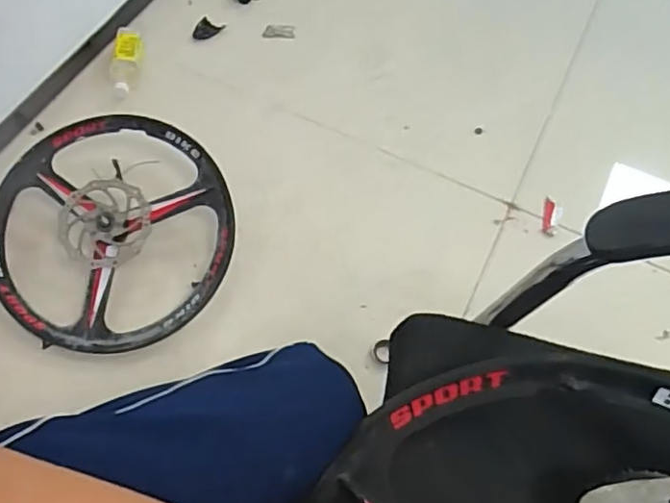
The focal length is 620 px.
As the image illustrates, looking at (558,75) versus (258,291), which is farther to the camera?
(558,75)

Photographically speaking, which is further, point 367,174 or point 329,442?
point 367,174

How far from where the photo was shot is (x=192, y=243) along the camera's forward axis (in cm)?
117.8

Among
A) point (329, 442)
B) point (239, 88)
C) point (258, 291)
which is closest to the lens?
point (329, 442)

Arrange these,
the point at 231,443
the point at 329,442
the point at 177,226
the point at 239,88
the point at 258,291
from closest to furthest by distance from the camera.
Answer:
the point at 231,443, the point at 329,442, the point at 258,291, the point at 177,226, the point at 239,88

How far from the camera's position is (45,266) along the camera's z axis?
106.8 cm

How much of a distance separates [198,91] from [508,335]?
3.084ft

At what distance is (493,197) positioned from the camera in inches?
47.40

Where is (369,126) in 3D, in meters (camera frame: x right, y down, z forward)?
(0.071, -0.257, 1.281)

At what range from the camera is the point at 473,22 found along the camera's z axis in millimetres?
1495

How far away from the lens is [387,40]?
1.45 metres

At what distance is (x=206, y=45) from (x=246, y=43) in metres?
0.09

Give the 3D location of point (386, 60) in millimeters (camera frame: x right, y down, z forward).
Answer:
(117, -433, 1411)

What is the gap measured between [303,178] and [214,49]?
16.61 inches

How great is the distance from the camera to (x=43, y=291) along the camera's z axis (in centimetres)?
106.3

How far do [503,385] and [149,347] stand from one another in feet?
2.22

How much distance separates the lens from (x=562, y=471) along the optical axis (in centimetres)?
47.2

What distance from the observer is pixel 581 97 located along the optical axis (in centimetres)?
138.8

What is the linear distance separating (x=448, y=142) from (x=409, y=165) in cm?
10.8

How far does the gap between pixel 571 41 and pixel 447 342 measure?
3.704 ft

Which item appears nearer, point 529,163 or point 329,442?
point 329,442

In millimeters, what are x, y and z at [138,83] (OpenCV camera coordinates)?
(-402, -345, 1250)

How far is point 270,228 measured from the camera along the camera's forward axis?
112.9 centimetres
